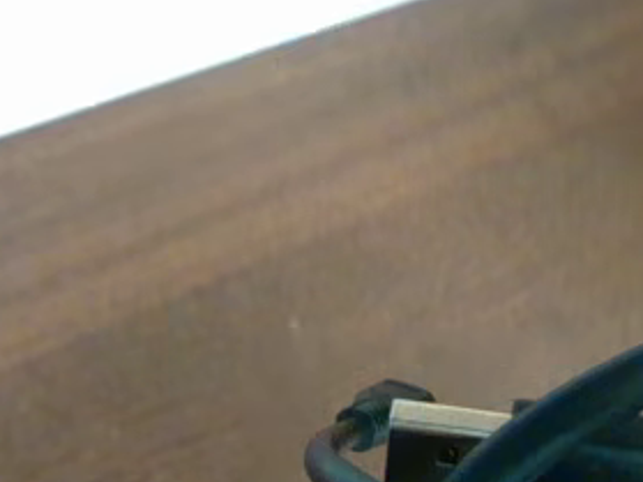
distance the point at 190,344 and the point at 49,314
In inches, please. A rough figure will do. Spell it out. three inches
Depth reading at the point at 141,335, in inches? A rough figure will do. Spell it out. seventeen inches
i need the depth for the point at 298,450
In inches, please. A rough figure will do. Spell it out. fifteen inches
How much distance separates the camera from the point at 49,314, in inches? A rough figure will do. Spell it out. seventeen inches
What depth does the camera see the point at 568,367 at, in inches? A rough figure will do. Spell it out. seventeen inches
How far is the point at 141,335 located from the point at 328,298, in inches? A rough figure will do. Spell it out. four inches
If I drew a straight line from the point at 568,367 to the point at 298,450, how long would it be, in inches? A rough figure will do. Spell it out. six inches
